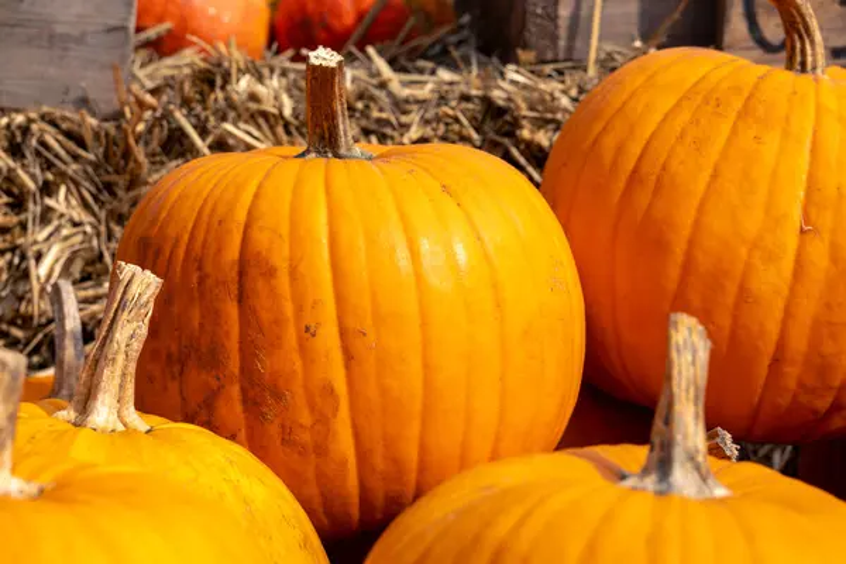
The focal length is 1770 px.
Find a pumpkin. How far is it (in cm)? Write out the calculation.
Pixel: (358, 312)
Opposite edges: (121, 244), (578, 375)
Size in the image = √((578 − 121)² + (375 − 244)²) = 475 px
Real size ≈ 31.4 cm
Distance from the camera = focal length × real size / size in the image = 1770 × 31.4 / 475 = 117.0 cm
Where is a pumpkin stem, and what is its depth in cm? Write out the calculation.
Pixel: (681, 420)
Opposite edges: (676, 494), (688, 316)
Size in the image = √((688 − 676)² + (494 − 316)²) = 178 px
Real size ≈ 9.6 cm
Distance from the camera = focal length × real size / size in the image = 1770 × 9.6 / 178 = 95.5 cm
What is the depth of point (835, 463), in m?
1.50
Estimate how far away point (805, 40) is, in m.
1.35
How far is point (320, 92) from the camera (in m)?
1.23
